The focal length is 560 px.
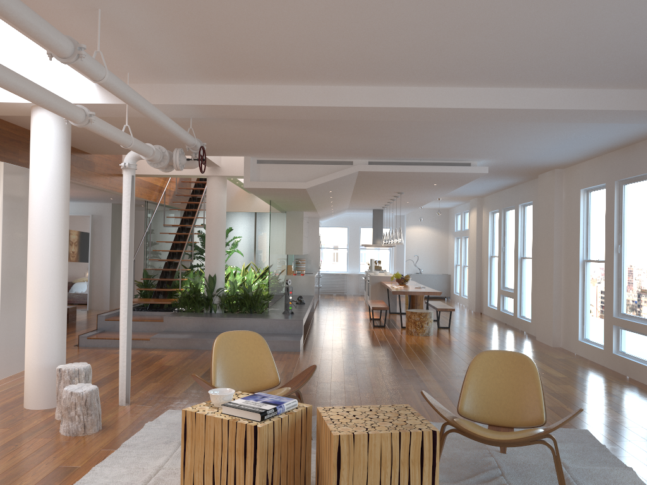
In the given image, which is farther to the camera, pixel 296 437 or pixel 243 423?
pixel 296 437

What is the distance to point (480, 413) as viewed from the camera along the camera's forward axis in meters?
3.72

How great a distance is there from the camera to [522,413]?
3643 millimetres

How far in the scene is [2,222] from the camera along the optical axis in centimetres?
584

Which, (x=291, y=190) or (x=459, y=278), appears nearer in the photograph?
(x=291, y=190)

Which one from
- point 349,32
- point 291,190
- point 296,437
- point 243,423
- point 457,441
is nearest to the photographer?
point 243,423

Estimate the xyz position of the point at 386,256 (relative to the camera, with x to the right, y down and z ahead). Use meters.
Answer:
(2.02, 0.45, 17.82)

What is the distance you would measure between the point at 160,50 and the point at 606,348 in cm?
627

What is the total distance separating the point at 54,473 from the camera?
3470mm

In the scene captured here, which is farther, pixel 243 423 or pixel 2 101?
pixel 2 101

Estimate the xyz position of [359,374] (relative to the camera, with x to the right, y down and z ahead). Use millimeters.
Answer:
(406, 1507, 6378)

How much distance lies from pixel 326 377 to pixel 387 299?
678cm

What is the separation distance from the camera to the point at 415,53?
3.91 m

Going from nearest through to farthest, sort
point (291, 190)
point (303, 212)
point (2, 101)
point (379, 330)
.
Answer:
point (2, 101), point (291, 190), point (379, 330), point (303, 212)

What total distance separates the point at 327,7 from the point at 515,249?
8.49 meters

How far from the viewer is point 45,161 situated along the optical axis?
4832mm

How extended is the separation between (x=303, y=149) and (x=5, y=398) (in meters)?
4.28

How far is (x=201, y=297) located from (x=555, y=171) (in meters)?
5.84

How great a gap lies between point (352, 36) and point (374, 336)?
637 cm

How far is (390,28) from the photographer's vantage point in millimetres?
3461

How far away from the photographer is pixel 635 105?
465 centimetres

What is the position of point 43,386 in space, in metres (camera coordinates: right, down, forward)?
(-2.41, 1.24, 4.82)

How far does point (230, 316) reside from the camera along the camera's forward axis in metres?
8.51
